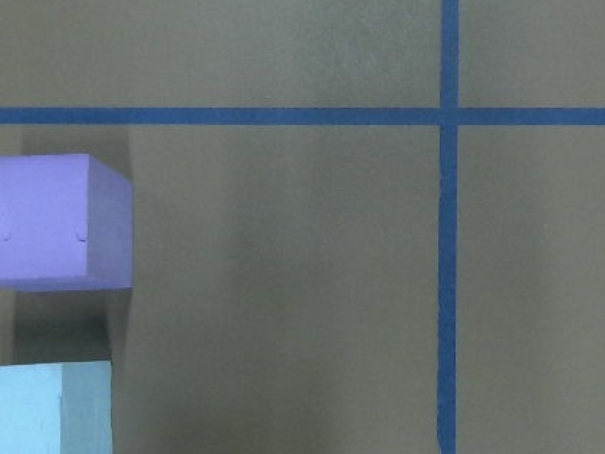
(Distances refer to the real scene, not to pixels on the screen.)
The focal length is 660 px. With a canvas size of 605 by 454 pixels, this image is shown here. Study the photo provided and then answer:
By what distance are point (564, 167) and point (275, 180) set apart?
0.530 ft

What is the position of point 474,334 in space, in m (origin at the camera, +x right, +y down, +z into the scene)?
(0.094, 0.058, 0.352)

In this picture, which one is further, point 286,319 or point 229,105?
point 229,105

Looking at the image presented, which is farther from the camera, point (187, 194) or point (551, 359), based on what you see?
point (187, 194)

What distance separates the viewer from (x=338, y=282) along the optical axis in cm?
36.5

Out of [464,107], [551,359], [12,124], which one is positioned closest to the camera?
[551,359]

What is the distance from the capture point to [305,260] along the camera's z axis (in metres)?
0.369

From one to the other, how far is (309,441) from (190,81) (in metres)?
0.215

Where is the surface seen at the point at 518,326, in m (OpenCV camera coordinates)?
(0.117, 0.054, 0.351)

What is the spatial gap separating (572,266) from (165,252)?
225mm

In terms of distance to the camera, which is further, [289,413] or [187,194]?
[187,194]

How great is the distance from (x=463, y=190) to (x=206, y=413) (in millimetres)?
187

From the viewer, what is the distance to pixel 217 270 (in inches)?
14.66

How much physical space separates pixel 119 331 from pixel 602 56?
0.312m

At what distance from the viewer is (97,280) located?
0.333m

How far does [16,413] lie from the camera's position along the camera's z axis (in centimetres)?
30.9

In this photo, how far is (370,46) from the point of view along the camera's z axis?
38.6 cm

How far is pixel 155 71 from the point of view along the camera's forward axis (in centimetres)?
39.6

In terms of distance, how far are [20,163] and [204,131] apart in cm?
10.1

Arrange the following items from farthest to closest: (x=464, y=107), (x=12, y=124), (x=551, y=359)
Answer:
(x=12, y=124)
(x=464, y=107)
(x=551, y=359)

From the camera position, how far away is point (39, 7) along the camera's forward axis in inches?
16.16

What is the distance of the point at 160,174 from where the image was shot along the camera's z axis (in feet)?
1.264

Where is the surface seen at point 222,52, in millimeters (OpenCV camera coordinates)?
(-46, -101, 394)
